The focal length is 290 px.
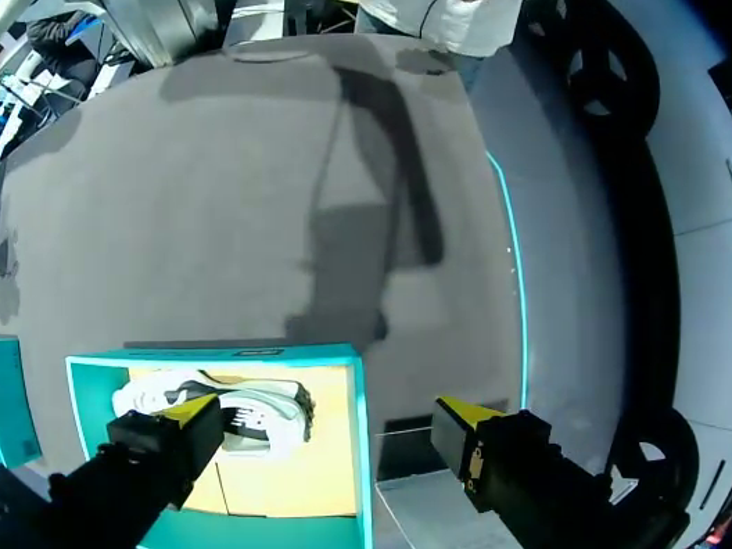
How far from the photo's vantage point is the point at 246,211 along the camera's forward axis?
1.314ft

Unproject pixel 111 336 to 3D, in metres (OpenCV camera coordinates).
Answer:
(-0.418, 0.094, 0.341)

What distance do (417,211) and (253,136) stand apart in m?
0.292

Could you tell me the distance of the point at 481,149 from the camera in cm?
47.3

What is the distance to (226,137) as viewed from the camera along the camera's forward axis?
412mm

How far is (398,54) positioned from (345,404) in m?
0.656

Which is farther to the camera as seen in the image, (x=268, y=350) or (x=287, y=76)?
(x=287, y=76)

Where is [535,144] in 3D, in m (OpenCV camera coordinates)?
(1.072, -0.822, 1.485)

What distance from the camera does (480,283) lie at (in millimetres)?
435

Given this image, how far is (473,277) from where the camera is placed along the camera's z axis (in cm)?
43.5

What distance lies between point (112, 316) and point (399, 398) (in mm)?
482

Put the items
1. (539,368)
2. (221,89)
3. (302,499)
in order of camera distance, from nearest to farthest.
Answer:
1. (302,499)
2. (221,89)
3. (539,368)

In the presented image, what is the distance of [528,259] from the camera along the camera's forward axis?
1.345 meters

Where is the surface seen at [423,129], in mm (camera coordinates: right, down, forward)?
(103, -252, 461)

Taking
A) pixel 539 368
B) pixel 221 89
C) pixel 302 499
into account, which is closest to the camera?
pixel 302 499

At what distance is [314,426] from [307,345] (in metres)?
0.118

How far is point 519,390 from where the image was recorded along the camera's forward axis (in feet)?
1.388

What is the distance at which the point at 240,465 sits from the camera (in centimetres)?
34.0

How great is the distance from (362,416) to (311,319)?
0.175m

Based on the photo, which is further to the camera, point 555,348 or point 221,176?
point 555,348

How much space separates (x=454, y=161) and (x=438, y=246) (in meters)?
0.158

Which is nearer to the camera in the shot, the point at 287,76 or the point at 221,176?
the point at 221,176

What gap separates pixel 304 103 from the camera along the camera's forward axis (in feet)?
1.438
